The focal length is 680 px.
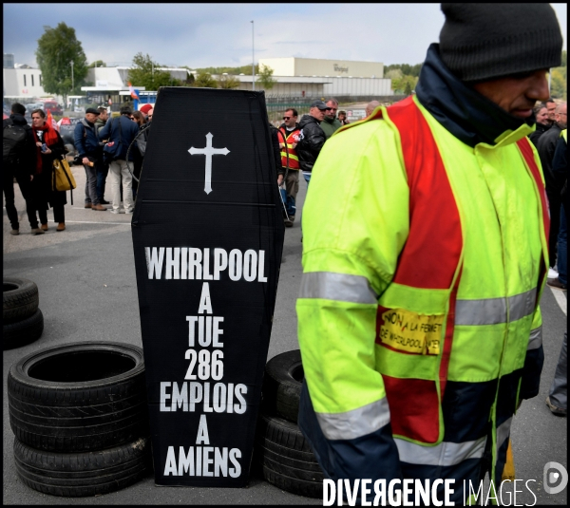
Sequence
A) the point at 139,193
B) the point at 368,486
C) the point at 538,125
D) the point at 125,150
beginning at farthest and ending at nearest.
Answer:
the point at 125,150 → the point at 538,125 → the point at 139,193 → the point at 368,486

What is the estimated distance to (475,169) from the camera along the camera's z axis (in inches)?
66.7

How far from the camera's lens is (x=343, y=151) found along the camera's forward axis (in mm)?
1652

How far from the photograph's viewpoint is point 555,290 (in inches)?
319

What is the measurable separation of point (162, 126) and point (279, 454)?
171 cm

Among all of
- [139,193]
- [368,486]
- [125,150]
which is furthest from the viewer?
[125,150]

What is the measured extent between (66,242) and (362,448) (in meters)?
9.56

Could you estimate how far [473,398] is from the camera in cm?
175

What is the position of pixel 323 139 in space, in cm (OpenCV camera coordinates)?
(60, -178, 1047)

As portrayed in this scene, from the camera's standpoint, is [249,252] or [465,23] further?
[249,252]

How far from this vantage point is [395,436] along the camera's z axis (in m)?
1.74

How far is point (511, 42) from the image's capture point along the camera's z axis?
162 centimetres

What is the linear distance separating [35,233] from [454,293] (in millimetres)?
10358

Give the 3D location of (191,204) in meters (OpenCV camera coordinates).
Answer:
(-0.43, -0.23, 3.14)

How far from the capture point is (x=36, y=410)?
332cm

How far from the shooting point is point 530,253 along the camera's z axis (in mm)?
1774

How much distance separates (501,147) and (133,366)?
272 cm

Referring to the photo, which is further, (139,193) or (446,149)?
(139,193)

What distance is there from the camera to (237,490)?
3.50m

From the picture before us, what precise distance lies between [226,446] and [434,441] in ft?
6.10

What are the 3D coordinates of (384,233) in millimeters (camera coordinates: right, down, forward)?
(229, -48, 1561)

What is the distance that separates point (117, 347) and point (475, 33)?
2.86 m
